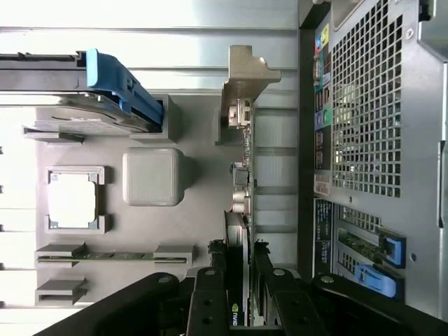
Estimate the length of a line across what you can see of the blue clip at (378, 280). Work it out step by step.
True span: about 2.6 cm
Edge pixels: (355, 270), (396, 289)
Apparent span = sqrt((396 - 355)^2 + (289 - 270)^2) = 45 px
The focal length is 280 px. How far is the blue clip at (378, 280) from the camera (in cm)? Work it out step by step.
Depth = focal length * true span / apparent span = 280 * 2.6 / 45 = 16.2 cm
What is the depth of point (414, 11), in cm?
12.8
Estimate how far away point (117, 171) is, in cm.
27.4
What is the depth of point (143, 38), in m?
0.278
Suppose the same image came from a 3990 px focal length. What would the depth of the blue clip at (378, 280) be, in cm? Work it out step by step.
Depth = focal length * true span / apparent span = 3990 * 2.6 / 45 = 230.5 cm
